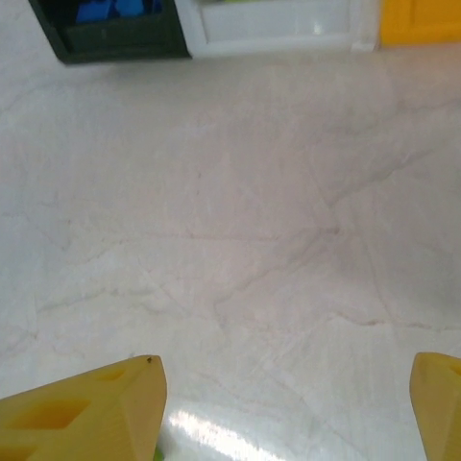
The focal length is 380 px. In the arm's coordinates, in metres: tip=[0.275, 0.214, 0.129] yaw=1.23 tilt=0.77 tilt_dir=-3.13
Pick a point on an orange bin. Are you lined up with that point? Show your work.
Orange bin: at (410, 21)
Where the gripper would land if it went straight down: (355, 350)
Gap right in the image ≈ 0.043 m
Gap up in the image ≈ 0.158 m
Image right, in the arm's axes = (cos(yaw), sin(yaw)) = (cos(1.23), sin(1.23)) = (0.334, 0.942)
Image up, in the arm's axes = (-sin(yaw), cos(yaw)) = (-0.942, 0.334)
Move = gap right × image right + gap up × image up = 0.043 × (0.334, 0.942) + 0.158 × (-0.942, 0.334) = (-0.134, 0.093) m
Goal = tip + move = (0.275, 0.214) + (-0.134, 0.093) = (0.141, 0.307) m
Distance to move = √((-0.134)² + 0.093²) = 0.163 m
Lined up (within 0.02 m)? 0.163 ≥ 0.02, so no
